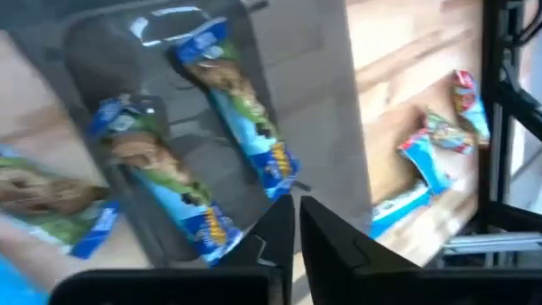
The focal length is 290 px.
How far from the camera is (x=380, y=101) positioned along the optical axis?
30.3cm

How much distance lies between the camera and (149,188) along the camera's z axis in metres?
0.168

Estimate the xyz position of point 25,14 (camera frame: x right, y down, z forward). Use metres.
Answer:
(-0.122, -0.069, 0.143)

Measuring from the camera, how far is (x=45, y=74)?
0.495 feet

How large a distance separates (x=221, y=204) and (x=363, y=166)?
166 mm

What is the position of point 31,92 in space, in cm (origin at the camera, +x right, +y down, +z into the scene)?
(-12.6, -3.2, 15.0)

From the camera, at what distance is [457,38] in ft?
1.174

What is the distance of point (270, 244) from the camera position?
6.8 centimetres

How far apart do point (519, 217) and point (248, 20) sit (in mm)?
530

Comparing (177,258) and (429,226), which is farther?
(429,226)

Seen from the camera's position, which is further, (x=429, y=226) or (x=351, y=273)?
(x=429, y=226)

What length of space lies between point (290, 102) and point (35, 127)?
0.171 meters

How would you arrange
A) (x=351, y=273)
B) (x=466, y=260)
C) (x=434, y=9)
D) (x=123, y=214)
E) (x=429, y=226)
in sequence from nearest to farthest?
(x=351, y=273) < (x=123, y=214) < (x=434, y=9) < (x=429, y=226) < (x=466, y=260)

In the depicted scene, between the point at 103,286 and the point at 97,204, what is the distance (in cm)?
15.3

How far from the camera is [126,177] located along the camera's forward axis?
17.9cm

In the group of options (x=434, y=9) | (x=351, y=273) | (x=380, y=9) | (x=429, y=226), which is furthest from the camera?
(x=429, y=226)

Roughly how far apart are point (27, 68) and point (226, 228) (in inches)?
5.78

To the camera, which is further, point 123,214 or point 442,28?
point 442,28

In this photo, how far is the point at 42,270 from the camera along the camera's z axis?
0.167 meters

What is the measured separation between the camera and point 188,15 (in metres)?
0.183

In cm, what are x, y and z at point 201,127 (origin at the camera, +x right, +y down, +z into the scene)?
(-4.9, -1.7, 20.1)

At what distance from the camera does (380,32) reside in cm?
28.3

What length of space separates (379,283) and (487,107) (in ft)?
1.616
